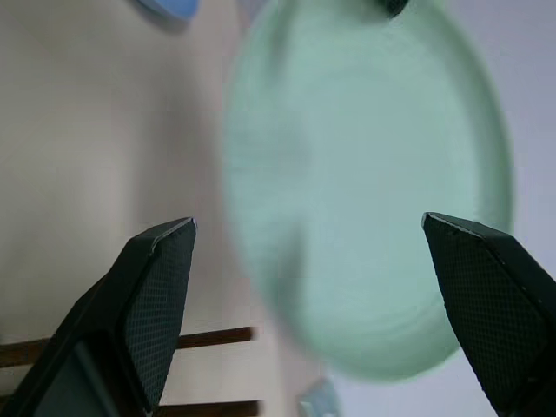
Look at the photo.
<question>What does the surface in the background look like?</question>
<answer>Plain, pale and out of focus</answer>
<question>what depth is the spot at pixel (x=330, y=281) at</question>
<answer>165 mm</answer>
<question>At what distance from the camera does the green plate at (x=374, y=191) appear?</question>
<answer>183 mm</answer>
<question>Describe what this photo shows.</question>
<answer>A blurry, close view from above shows a pale green round plate between two dark gripper fingers. To the left is a pale surface with two dark brown strips near the bottom and part of a blue object at the top. A small black object is partly visible at the top edge of the photo, over the plate.</answer>
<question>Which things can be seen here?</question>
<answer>A pale green plate, two black gripper fingers, two dark brown strips, part of a blue object, a small black object and a blurry pale bluish item at the bottom.</answer>
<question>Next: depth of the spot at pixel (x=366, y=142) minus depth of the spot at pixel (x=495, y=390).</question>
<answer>115 mm</answer>
